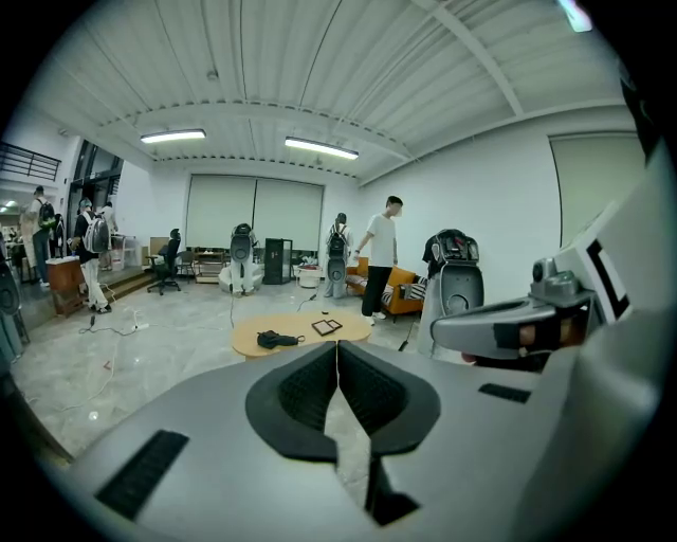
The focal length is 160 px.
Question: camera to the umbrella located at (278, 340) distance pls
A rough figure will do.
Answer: 3 feet.

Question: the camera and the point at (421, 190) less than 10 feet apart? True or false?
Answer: True.

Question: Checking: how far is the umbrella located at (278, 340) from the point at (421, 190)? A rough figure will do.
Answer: 9 feet.

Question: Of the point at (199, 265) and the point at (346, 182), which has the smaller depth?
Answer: The point at (199, 265).

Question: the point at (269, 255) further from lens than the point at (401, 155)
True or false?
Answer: True.

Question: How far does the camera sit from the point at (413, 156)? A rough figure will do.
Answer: 7 feet.

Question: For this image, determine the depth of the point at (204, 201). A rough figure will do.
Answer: 9 feet.

